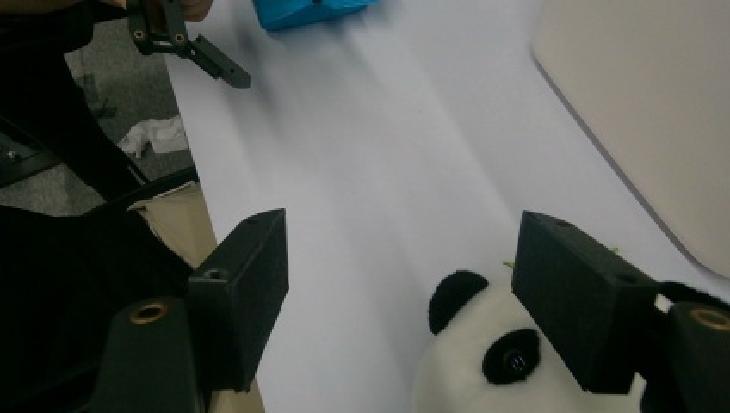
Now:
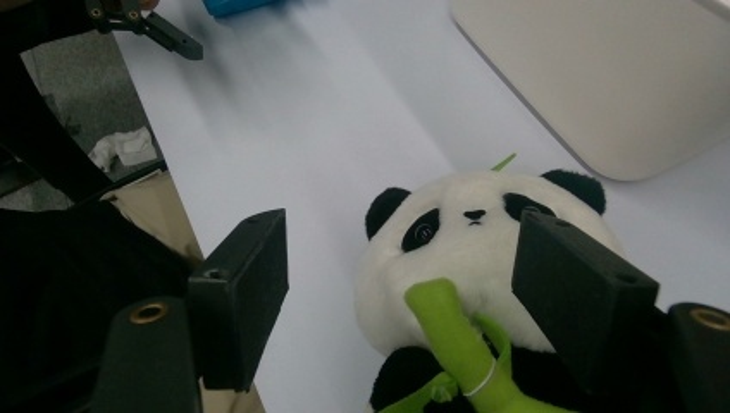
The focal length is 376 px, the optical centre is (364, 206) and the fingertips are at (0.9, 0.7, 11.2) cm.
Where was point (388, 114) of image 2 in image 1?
[450, 162]
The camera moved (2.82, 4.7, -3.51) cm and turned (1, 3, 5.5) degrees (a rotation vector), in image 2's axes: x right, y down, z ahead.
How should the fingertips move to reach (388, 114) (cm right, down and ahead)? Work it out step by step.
Same point in image 1: (450, 162)
Lens distortion: small
Without the rotation = (450, 162) rotated by (-1, -3, -5.5) degrees = (425, 162)
Shift in y = 162 - 114 = 48 px
Pixels from centre = 162 - 206 = -44 px
Depth = (focal length × move down - pixels from centre × move ahead) / shift = (376 × 4.7 - (-44) × (-3.51)) / 48 = (1767.2 - 154.44) / 48 = 1612.76 / 48 = 33.6 cm
Right of the camera = (x - centre x) × depth / focal length = (388 - 364) × 33.6 / 376 = 2.1 cm
Down from the camera = (y - centre y) × depth / focal length = (114 - 206) × 33.6 / 376 = -8.2 cm
From the fingertips = (right, down, depth) - fingertips = (2.1, -8.2, 33.6) - (0.9, 0.7, 11.2) = (1.2, -8.9, 22.4) cm
Between the fingers? no
